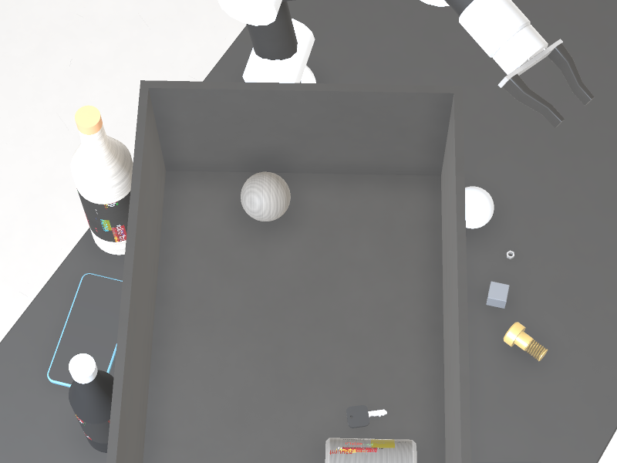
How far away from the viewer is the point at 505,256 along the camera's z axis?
1.93 m

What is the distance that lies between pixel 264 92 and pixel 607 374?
1.863ft

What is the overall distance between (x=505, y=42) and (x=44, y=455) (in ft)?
2.57

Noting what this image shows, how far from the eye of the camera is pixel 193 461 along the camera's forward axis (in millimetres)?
1807

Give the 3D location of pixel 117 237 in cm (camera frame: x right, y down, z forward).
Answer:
(-25.0, 0.8, 188.6)

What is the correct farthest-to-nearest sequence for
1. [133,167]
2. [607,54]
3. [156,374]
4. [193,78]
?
1. [193,78]
2. [607,54]
3. [156,374]
4. [133,167]

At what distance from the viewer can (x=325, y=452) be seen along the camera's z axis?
1.74m

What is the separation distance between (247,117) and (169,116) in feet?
0.33

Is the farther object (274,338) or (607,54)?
(607,54)

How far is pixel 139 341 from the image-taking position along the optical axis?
5.768 ft

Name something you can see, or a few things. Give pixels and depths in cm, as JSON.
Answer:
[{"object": "bolt", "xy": [524, 341], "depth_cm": 184.9}, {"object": "bottle", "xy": [102, 180], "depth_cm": 175.8}]

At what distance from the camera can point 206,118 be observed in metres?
1.85

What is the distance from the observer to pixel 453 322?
1.72 metres

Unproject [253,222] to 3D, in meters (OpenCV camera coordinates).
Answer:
(-0.075, -0.012, 1.951)

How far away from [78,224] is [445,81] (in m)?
0.90

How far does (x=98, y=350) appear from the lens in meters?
1.87

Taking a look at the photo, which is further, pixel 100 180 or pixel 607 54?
pixel 607 54

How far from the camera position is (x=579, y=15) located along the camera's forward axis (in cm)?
209.4
